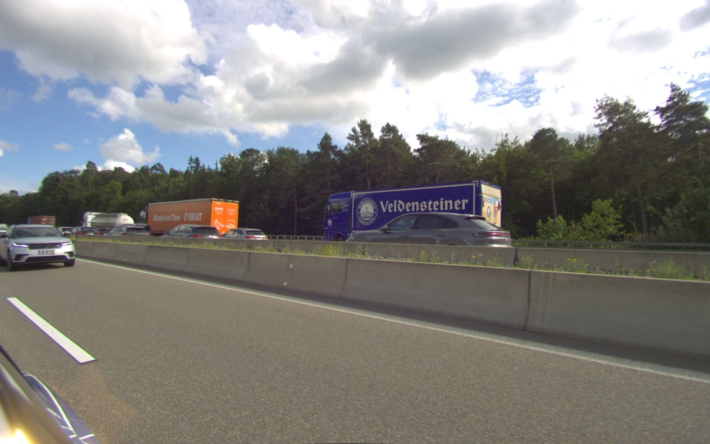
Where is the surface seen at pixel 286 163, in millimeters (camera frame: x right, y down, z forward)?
(-12390, -10837, 72065)

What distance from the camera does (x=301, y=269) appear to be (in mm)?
8352

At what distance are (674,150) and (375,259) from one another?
4647 cm

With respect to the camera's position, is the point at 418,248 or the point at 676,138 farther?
the point at 676,138

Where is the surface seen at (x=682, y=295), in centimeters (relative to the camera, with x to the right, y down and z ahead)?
(379, 83, 419)

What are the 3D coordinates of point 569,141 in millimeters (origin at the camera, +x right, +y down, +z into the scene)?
(27407, -9611, 46011)

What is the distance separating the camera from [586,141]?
63549 millimetres

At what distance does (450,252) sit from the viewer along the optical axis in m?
7.37

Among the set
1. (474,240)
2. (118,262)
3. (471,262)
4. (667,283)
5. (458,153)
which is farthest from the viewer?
(458,153)

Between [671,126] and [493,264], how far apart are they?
48112 millimetres

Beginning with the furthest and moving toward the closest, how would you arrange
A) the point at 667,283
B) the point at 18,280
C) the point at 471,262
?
the point at 18,280
the point at 471,262
the point at 667,283

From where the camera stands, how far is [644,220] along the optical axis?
1889 inches

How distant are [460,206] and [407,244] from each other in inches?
364

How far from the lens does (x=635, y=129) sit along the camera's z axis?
4054 centimetres

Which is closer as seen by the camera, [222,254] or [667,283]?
[667,283]

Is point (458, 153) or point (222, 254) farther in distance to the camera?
point (458, 153)

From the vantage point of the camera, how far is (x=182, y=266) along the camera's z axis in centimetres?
1221

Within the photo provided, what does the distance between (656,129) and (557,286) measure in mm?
46377

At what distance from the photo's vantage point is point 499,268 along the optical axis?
218 inches

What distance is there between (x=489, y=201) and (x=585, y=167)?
46400 millimetres

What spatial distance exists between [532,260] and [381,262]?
8.41 ft

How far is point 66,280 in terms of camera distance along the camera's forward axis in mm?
10917

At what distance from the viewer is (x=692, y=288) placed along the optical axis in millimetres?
4124
